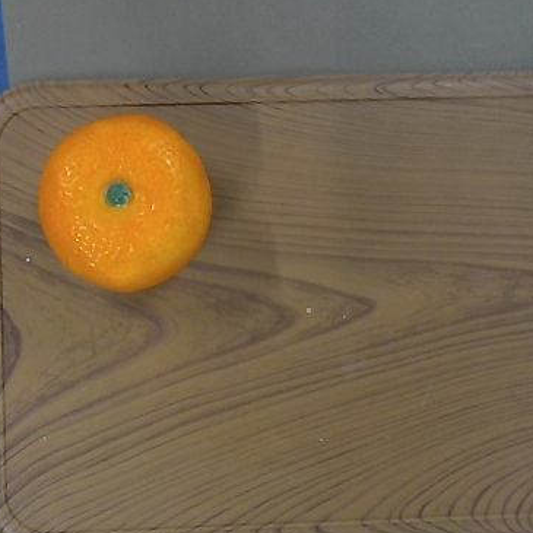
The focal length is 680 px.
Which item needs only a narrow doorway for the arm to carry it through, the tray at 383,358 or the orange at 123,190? the orange
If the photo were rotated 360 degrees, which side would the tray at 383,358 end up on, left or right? right
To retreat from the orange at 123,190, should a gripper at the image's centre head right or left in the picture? right
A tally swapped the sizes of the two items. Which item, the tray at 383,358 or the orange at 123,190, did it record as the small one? the tray
